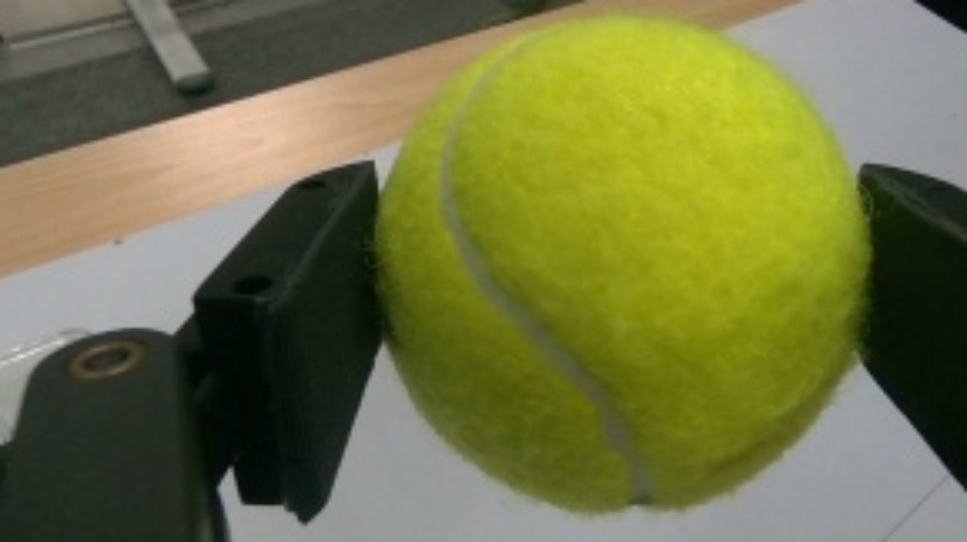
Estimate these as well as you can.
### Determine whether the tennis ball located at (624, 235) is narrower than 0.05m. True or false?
False

